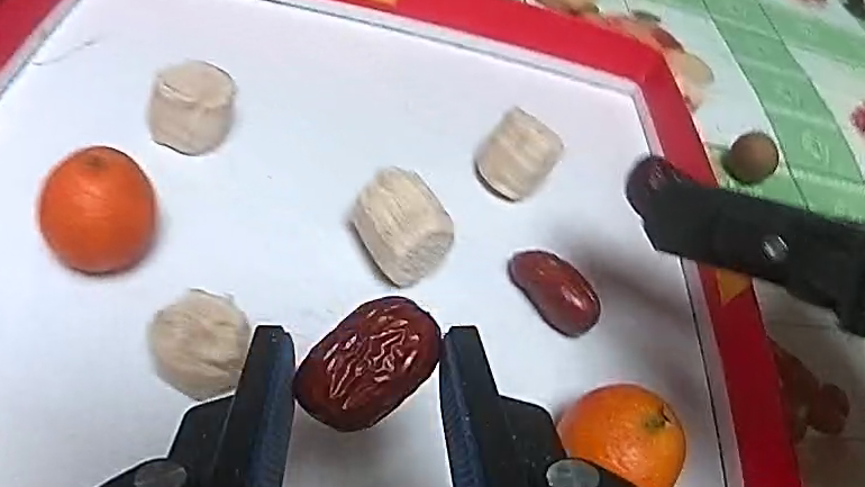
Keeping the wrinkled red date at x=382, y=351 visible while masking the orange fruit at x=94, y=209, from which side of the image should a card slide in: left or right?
left
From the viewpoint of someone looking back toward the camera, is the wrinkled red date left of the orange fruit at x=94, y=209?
yes
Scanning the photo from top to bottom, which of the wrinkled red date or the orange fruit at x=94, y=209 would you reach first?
the orange fruit
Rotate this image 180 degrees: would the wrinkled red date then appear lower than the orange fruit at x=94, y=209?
no
